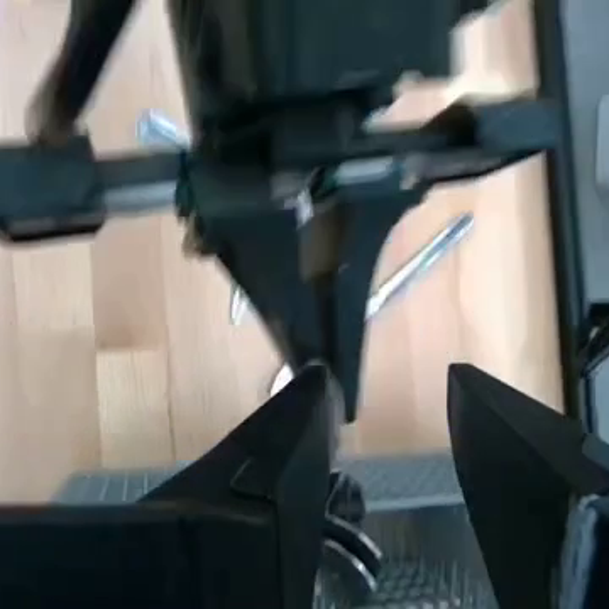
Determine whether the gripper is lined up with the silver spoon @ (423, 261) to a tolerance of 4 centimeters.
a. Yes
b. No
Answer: b
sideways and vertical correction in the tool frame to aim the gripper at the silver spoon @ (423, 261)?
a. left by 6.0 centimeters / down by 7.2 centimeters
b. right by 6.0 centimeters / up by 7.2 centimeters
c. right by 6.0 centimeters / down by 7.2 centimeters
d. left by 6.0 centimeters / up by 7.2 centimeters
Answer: c
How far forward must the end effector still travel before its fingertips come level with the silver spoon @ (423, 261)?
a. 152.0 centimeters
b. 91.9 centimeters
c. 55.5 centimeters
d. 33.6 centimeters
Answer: d
